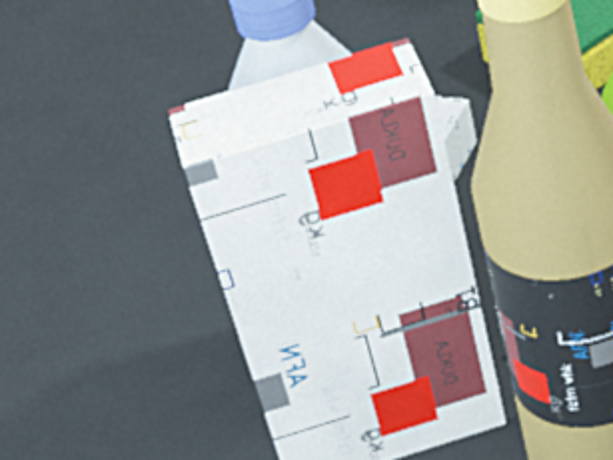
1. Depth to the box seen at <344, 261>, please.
Approximately 722mm.
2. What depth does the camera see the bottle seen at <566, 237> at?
It's roughly 665mm from the lens.
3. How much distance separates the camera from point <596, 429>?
Close to 723mm.
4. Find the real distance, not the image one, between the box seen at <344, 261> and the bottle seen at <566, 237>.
Best guess: 95mm.
